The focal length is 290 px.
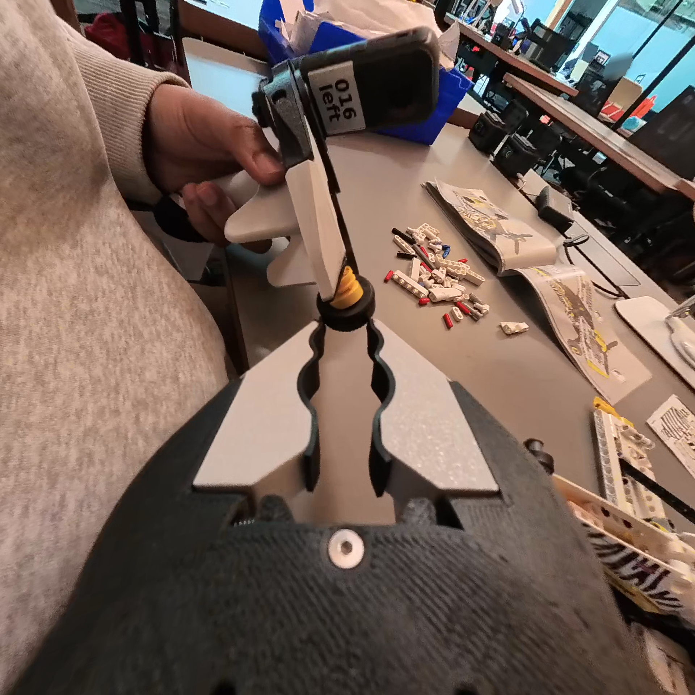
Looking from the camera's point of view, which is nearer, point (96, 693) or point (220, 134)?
point (96, 693)

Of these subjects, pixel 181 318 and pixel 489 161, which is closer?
pixel 181 318

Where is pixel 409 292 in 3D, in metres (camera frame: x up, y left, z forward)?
(0.054, -0.061, 0.286)

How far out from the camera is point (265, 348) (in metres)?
0.197

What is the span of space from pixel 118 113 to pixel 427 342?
0.849ft

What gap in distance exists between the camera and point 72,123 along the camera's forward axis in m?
0.132

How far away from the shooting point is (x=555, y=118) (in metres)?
1.600

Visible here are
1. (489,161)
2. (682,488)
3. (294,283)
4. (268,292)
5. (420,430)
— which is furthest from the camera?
(489,161)

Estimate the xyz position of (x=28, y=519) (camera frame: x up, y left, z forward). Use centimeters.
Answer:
(-4.6, 8.5, 7.8)

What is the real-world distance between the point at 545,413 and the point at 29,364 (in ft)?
1.051

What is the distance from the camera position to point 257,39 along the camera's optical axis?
0.492 metres

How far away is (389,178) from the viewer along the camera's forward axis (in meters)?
0.413

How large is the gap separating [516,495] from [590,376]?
1.078 ft

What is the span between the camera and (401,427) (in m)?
0.077

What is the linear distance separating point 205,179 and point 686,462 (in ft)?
1.597

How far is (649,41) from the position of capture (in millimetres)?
4210

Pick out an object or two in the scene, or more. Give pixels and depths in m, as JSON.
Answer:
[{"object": "desk", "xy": [413, 180], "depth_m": 0.440}, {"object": "tyre", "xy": [345, 310], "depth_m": 0.140}]

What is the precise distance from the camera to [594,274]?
18.62 inches
